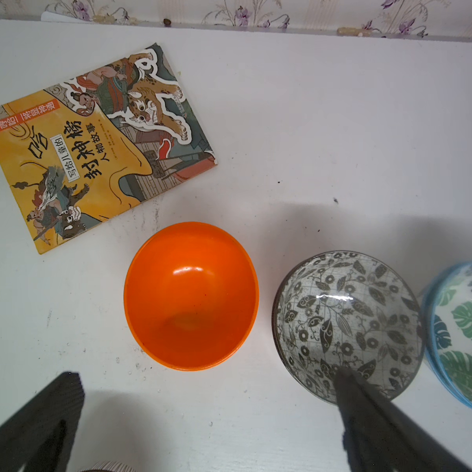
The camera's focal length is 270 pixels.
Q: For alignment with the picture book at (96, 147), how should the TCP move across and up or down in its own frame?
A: Left: 13.5 cm, then up: 2.9 cm
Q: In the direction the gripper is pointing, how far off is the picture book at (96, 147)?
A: 26.6 cm
